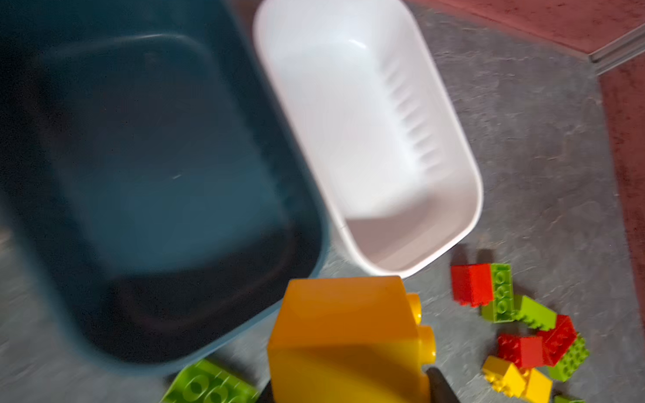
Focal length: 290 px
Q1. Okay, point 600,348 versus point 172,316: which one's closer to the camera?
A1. Point 172,316.

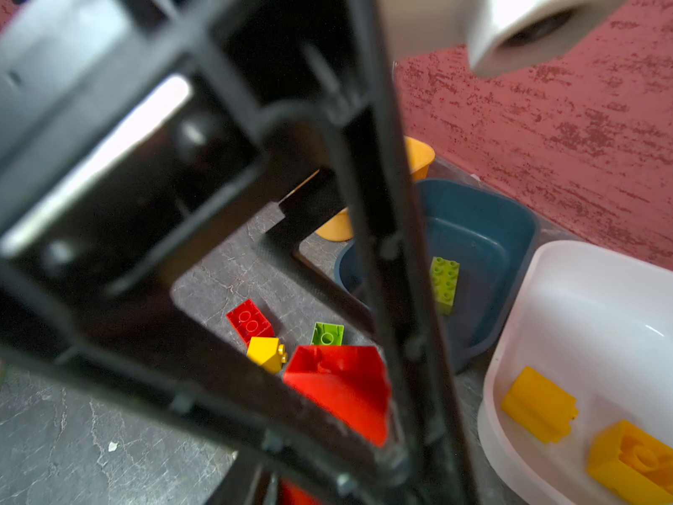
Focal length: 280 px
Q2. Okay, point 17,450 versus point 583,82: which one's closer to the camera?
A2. Point 17,450.

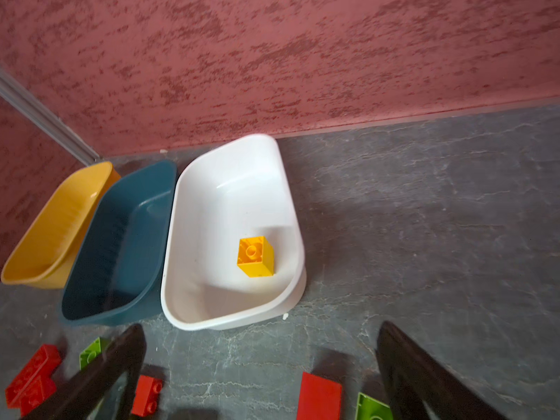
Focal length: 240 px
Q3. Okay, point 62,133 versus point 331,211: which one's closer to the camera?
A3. Point 331,211.

